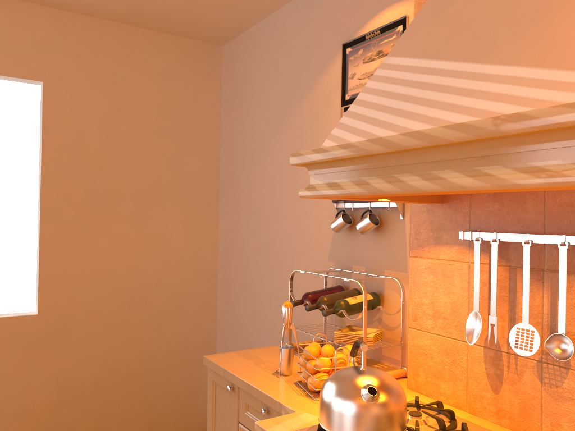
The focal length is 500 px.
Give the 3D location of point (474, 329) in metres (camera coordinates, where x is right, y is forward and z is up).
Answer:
(0.57, 1.51, -0.35)

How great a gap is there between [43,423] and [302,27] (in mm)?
2707

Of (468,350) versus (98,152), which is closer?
(468,350)

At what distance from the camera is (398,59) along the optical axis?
136 centimetres

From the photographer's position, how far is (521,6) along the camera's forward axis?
1072mm

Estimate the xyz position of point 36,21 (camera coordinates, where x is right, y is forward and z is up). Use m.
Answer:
(-1.46, 2.89, 1.13)

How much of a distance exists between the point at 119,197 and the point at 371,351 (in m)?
1.87

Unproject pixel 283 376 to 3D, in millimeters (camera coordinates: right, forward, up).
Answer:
(-14, 1915, -619)

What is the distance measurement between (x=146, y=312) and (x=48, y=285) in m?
0.62

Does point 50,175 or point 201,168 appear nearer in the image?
point 50,175

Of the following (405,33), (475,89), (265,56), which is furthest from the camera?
(265,56)

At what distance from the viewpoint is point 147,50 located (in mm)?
3242

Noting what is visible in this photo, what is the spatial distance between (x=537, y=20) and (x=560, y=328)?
777 mm

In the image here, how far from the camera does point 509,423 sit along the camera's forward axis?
146 centimetres

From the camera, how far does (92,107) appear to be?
3060mm

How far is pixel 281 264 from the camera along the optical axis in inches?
111

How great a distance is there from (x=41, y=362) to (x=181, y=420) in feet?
3.30

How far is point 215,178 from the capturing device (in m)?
3.51

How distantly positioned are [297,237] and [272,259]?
11.3 inches

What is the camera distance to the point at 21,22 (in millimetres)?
2847

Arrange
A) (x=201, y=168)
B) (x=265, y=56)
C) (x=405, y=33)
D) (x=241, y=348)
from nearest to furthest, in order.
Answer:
1. (x=405, y=33)
2. (x=265, y=56)
3. (x=241, y=348)
4. (x=201, y=168)

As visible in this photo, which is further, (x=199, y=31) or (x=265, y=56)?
(x=199, y=31)

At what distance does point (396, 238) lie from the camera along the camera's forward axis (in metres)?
2.07
